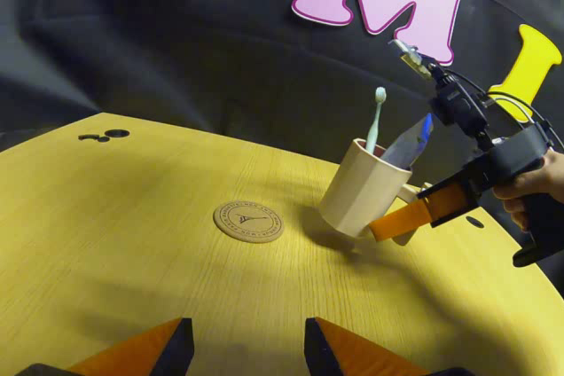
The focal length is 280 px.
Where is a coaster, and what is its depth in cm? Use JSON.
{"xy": [247, 221], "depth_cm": 35.4}
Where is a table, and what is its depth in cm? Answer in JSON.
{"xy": [113, 246], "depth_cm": 26.0}
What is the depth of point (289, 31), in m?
0.461
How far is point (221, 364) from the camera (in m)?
0.175
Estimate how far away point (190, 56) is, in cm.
51.7
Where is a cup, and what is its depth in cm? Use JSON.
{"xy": [358, 189], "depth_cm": 29.0}
